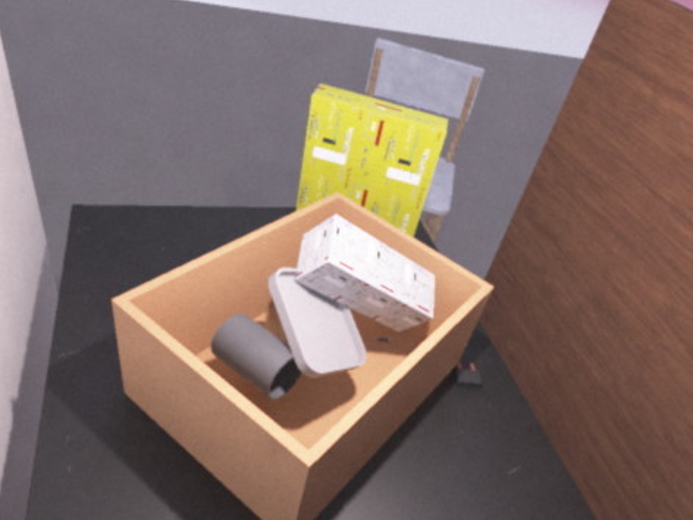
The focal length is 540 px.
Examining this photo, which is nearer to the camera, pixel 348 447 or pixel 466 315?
pixel 348 447

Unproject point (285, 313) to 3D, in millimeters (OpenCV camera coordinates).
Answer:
(-74, 66, 669)

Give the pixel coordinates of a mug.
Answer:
(256, 356)

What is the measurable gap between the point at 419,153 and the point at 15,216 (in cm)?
63.2

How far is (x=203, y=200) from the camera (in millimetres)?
2541

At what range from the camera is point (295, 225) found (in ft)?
2.723

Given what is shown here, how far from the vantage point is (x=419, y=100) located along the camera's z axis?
216.2 cm

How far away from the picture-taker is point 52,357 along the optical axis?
760 mm

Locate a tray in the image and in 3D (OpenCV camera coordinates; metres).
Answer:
(316, 326), at (-0.039, 0.088, 0.711)

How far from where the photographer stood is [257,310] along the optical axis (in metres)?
0.871

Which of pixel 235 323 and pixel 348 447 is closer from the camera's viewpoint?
pixel 348 447

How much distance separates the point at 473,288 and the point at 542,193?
557 mm

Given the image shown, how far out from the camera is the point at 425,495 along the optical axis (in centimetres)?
68.4

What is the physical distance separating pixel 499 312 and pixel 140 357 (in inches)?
39.11

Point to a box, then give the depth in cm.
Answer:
(370, 154), 93.3 cm

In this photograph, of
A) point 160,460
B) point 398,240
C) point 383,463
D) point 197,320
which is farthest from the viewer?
point 398,240

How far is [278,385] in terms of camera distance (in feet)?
2.286

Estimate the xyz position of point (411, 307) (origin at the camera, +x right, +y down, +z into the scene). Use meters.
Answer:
(0.091, 0.067, 0.749)

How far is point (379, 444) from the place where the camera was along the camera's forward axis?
2.349ft

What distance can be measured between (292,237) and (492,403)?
1.325 feet
